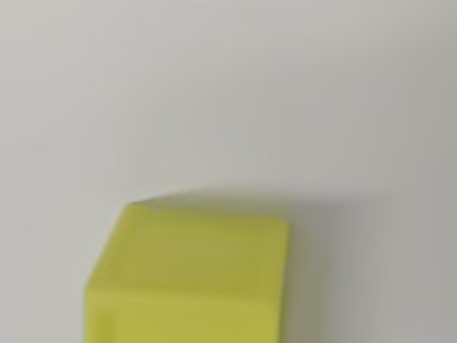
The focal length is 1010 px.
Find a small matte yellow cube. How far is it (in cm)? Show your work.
Pixel: (186, 280)
Edge pixels: (86, 328), (279, 342)
Size in pixels = √((279 - 86)² + (342 - 328)²) = 194 px
Physical size ≈ 5.3 cm
Depth = focal length · physical size / size in pixels = 1010 · 5.3 / 194 = 27.6 cm
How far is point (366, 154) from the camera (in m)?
0.321
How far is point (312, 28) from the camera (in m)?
0.310
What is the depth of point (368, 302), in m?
0.333
